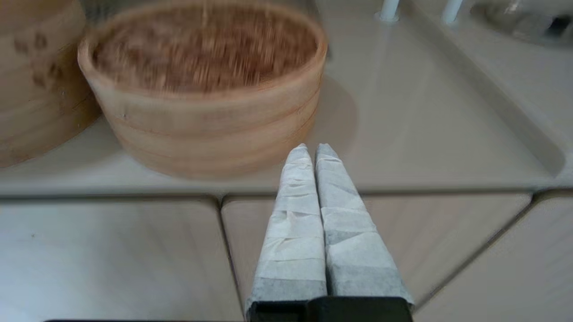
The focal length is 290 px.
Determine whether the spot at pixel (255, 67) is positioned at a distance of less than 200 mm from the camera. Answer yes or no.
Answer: No.
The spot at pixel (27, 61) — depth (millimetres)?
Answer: Around 304 mm.
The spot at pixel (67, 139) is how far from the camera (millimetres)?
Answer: Close to 372 mm.
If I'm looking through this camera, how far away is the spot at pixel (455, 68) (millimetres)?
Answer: Looks like 541 mm.
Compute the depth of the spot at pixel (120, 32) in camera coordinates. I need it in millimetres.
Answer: 351 mm, roughly.
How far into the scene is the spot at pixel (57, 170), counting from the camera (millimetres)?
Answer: It's 339 mm away.
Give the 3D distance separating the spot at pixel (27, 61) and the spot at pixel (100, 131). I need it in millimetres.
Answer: They're about 108 mm apart.
